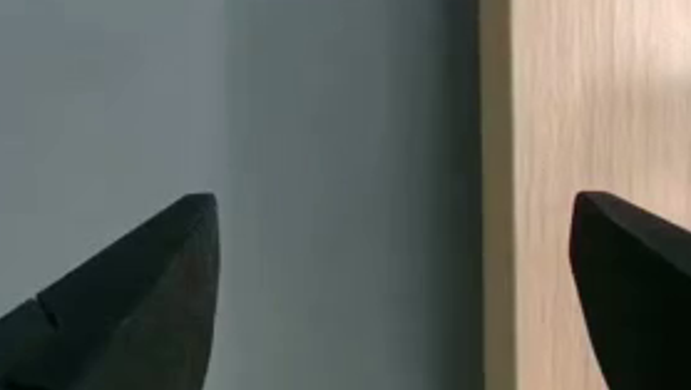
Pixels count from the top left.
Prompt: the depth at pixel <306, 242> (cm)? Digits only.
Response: 21.4

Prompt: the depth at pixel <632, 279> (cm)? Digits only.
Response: 9.4

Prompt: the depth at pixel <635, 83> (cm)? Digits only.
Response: 20.0

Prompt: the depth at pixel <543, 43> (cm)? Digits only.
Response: 18.6

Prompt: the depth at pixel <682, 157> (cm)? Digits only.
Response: 20.9

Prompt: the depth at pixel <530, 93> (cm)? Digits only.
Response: 18.6

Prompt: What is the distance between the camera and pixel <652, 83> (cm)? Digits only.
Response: 20.3

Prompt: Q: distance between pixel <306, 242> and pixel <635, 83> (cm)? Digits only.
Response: 9.2

